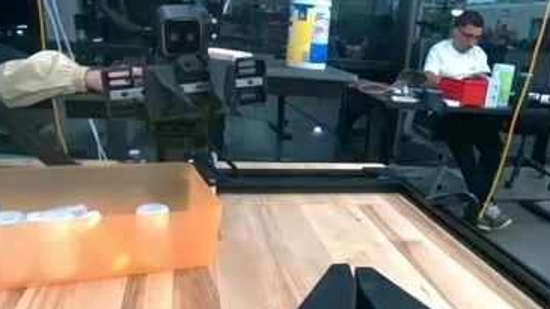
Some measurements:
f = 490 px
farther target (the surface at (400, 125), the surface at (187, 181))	The surface at (400, 125).
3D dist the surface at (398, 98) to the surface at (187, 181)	6.6 feet.
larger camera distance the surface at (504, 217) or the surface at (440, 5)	The surface at (440, 5).
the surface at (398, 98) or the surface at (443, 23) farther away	The surface at (443, 23).
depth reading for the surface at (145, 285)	1.6 feet.
